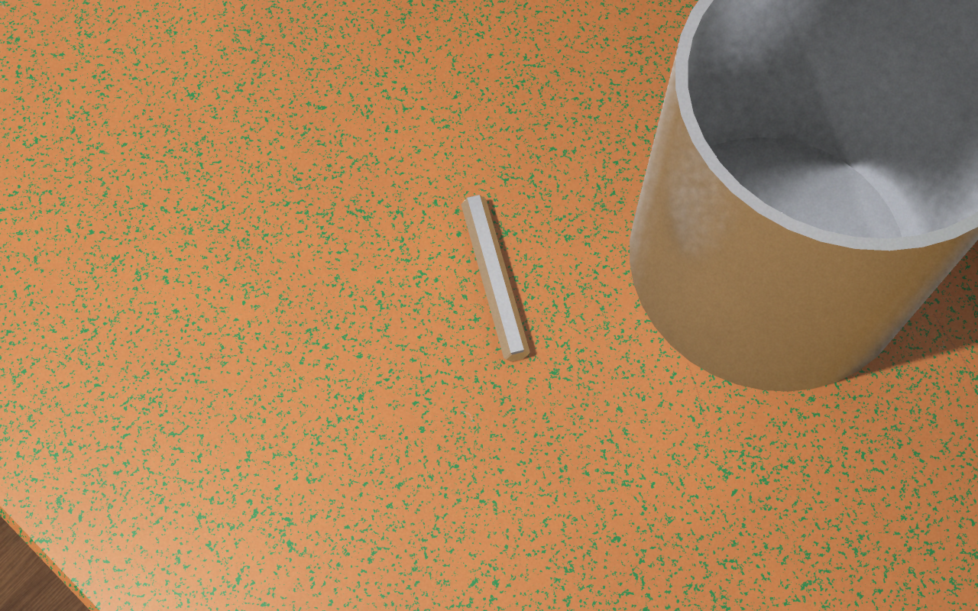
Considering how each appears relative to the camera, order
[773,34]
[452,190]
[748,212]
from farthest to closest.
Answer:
[452,190], [773,34], [748,212]

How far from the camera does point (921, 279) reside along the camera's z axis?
291mm

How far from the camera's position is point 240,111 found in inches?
15.53

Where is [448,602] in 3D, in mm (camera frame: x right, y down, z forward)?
(-11, 82, 333)

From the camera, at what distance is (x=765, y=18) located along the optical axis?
326 millimetres

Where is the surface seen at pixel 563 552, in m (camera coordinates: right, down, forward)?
(0.021, 0.069, 0.339)

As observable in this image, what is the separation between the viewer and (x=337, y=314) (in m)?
0.37

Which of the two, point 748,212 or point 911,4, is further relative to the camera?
point 911,4

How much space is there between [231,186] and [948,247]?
217mm

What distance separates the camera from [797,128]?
0.38 m

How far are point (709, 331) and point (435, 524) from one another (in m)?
0.09

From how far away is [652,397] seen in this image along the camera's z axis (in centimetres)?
35.7

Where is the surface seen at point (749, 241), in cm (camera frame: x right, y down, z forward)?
(6.1, -1.5, 28.5)

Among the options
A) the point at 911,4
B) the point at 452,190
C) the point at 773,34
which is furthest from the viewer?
the point at 452,190

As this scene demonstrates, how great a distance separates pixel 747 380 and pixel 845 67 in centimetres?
9.4

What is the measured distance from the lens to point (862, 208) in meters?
0.38

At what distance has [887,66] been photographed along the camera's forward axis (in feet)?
1.11

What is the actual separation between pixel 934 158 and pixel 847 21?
0.157 ft

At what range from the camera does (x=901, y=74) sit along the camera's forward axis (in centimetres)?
33.6

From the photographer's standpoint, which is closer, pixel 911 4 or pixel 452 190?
pixel 911 4

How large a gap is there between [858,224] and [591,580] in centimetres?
13.9

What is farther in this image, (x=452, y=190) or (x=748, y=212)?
(x=452, y=190)

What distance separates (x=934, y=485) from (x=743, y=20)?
143mm
